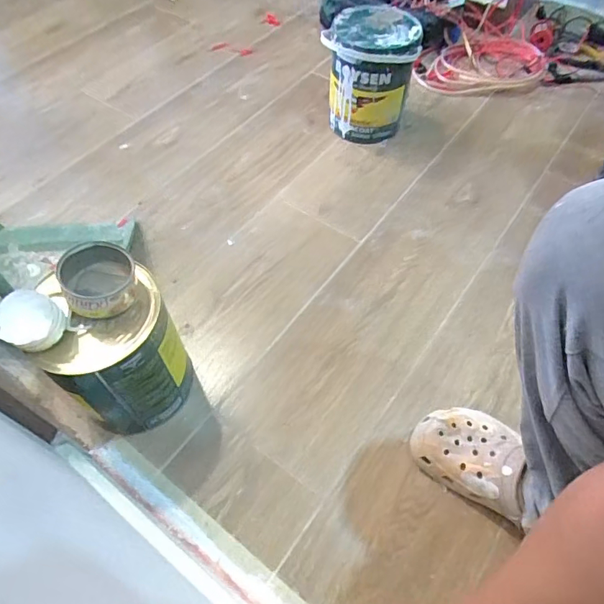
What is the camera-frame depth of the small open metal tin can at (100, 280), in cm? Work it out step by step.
Edges: (57, 279), (136, 279)
Actual span parallel to the image plane ≈ 9.3 cm
Apparent span = 136 - 57 = 79 px
Focal length ≈ 470 px
Distance = focal length · actual span / apparent span = 470 · 9.3 / 79 = 55.3 cm
